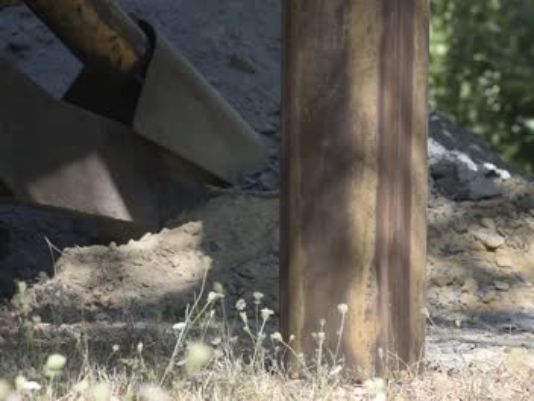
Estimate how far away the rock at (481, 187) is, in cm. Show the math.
Endpoints: (455, 187), (501, 187)
Actual span ≈ 28.1 cm
Span in the image = 501 - 455 = 46 px
Focal length ≈ 2610 px
Distance = focal length · actual span / span in the image = 2610 · 28.1 / 46 = 1594.4 cm
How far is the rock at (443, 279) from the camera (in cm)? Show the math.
Endpoints: (430, 279), (454, 279)
Actual span ≈ 12.7 cm
Span in the image = 454 - 430 = 24 px
Distance = focal length · actual span / span in the image = 2610 · 12.7 / 24 = 1381.1 cm
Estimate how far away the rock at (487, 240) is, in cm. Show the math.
Endpoints: (475, 230), (501, 246)
Actual span ≈ 17.8 cm
Span in the image = √((501 - 475)² + (246 - 230)²) = 31 px
Distance = focal length · actual span / span in the image = 2610 · 17.8 / 31 = 1498.6 cm
